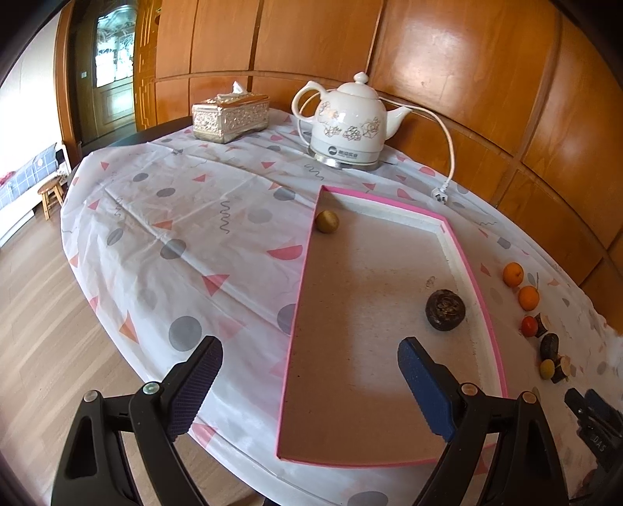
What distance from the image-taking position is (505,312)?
240 mm

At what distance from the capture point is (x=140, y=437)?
4.1 cm

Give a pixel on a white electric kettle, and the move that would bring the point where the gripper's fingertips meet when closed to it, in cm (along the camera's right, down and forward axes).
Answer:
(349, 125), offset (7.0, -29.0, 22.8)

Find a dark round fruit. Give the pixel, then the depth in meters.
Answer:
[445, 310], 0.192 meters

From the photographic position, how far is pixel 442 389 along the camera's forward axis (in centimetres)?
6.7

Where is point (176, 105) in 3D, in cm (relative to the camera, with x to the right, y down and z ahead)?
(-60.7, -75.5, 77.2)

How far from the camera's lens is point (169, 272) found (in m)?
0.203

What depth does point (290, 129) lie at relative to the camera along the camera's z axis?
21.02 inches

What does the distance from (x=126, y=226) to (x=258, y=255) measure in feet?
0.612

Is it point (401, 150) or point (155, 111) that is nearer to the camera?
point (401, 150)

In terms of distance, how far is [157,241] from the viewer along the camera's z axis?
0.227 meters

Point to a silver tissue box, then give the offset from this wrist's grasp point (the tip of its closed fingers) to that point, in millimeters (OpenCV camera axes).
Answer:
(230, 117), offset (-170, -367, 289)

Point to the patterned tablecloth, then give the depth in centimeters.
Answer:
(175, 234), 23.9 centimeters

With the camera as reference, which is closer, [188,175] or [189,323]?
[189,323]

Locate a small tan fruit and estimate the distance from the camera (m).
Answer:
(327, 222), 0.257 m

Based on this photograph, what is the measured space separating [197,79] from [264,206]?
824mm

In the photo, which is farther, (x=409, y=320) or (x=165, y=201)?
(x=165, y=201)

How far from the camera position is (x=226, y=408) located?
0.144m

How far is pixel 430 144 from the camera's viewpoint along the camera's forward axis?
428 millimetres

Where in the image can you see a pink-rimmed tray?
(303, 296)

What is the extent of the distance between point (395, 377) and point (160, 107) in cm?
140.1

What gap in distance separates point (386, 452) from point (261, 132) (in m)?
0.636

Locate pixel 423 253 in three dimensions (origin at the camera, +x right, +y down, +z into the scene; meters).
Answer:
(0.144, -0.022, 0.278)
